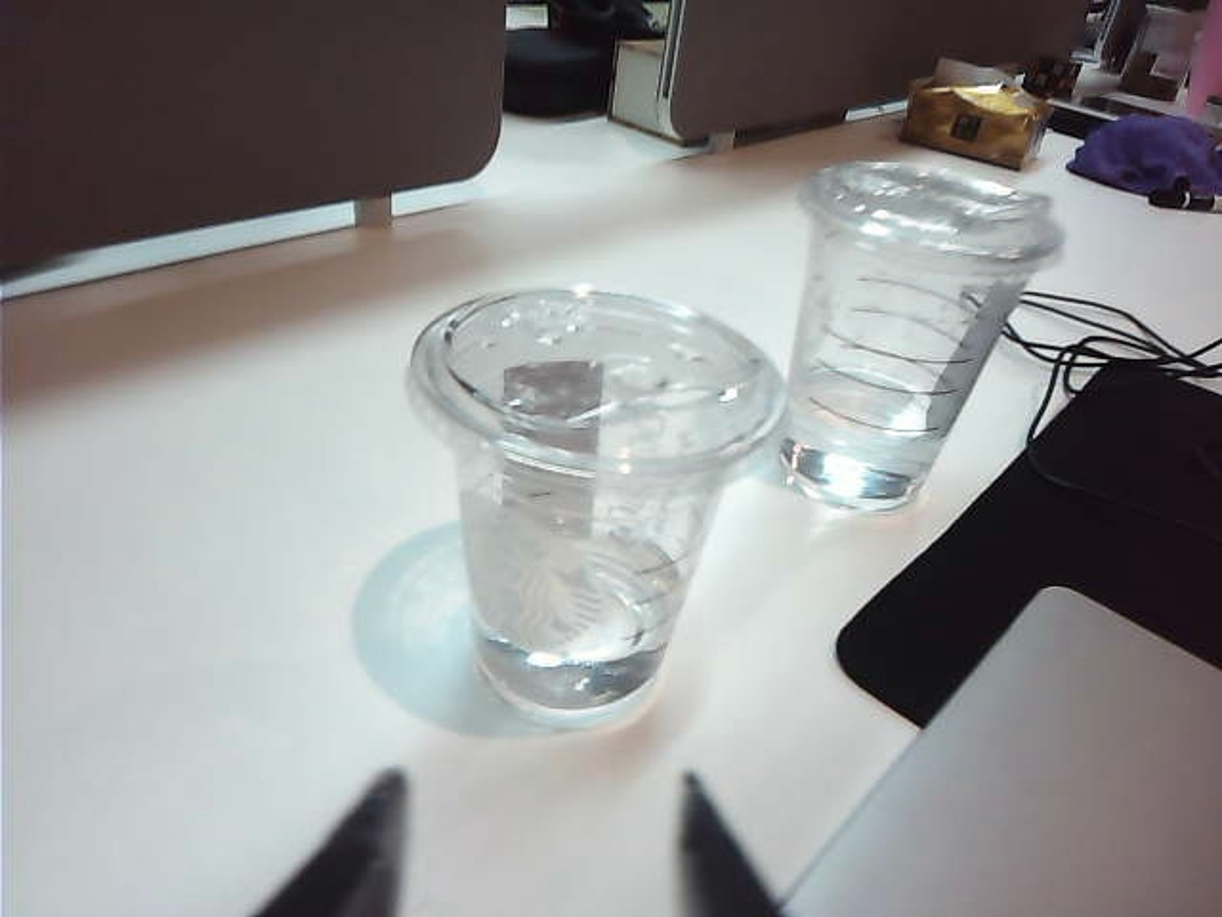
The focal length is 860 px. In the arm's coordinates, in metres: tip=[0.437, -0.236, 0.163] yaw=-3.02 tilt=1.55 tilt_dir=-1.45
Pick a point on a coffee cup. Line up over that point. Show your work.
Coffee cup: pixel (583, 518)
Where the gripper would land: below the image
Gap right in the image ≈ 0.000 m
Gap up in the image ≈ 0.115 m
Image right, in the arm's axes = (cos(yaw), sin(yaw)) = (cos(-3.02), sin(-3.02)) = (-0.993, -0.121)
Image up, in the arm's axes = (-sin(yaw), cos(yaw)) = (0.121, -0.993)
Move = gap right × image right + gap up × image up = 0.000 × (-0.993, -0.121) + 0.115 × (0.121, -0.993) = (0.014, -0.114) m
Target = tip + move = (0.437, -0.236) + (0.014, -0.114) = (0.451, -0.350) m
Distance to move = √(0.014² + (-0.114)²) = 0.115 m
Lined up before the move (within 0.02 m)? 0.115 ≥ 0.02, so no
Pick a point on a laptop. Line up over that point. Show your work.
Laptop: pixel (1070, 784)
Where the gripper would land: below the image
Gap right in the image ≈ 0.135 m
Gap up in the image ≈ 0.096 m
Image right, in the arm's axes = (cos(yaw), sin(yaw)) = (cos(-3.02), sin(-3.02)) = (-0.993, -0.121)
Image up, in the arm's axes = (-sin(yaw), cos(yaw)) = (0.121, -0.993)
Move = gap right × image right + gap up × image up = 0.135 × (-0.993, -0.121) + 0.096 × (0.121, -0.993) = (-0.122, -0.112) m
Target = tip + move = (0.437, -0.236) + (-0.122, -0.112) = (0.315, -0.348) m
Distance to move = √((-0.122)² + (-0.112)²) = 0.166 m
Lined up before the move (within 0.02 m)? 0.166 ≥ 0.02, so no
